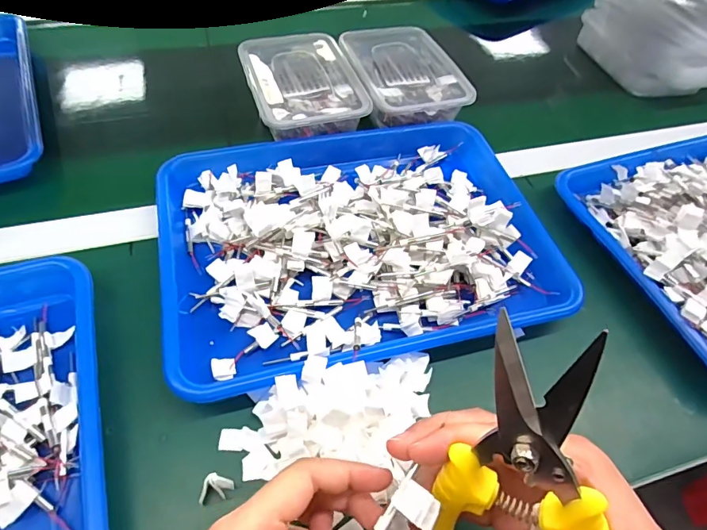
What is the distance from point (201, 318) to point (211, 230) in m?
0.08

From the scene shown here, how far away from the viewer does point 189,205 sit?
1.336ft

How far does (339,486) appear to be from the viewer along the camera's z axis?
0.677ft

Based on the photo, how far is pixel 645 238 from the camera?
0.41 meters

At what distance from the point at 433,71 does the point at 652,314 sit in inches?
13.33

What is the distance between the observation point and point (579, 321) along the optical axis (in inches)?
15.05

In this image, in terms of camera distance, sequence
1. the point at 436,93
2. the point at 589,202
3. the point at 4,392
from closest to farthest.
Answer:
the point at 4,392
the point at 589,202
the point at 436,93

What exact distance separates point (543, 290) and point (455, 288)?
81 mm

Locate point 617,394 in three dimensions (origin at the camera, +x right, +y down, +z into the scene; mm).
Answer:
(203, 100, 343)

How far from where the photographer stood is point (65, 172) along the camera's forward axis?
0.51 metres

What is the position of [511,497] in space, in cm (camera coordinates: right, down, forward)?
(7.1, 10.4, 20.0)

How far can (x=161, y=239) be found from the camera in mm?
371

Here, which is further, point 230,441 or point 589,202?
point 589,202

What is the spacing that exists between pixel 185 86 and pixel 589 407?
0.55 meters

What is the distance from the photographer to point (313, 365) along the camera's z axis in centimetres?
30.8

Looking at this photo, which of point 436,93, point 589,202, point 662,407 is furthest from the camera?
point 436,93

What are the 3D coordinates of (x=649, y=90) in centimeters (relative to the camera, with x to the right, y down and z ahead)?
(39.8, -23.4, 60.0)

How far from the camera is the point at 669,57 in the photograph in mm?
557

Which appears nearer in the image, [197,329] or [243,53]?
[197,329]

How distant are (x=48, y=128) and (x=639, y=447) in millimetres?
683

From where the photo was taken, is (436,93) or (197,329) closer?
(197,329)

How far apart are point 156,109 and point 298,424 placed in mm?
438

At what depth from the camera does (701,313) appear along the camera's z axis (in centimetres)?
35.9
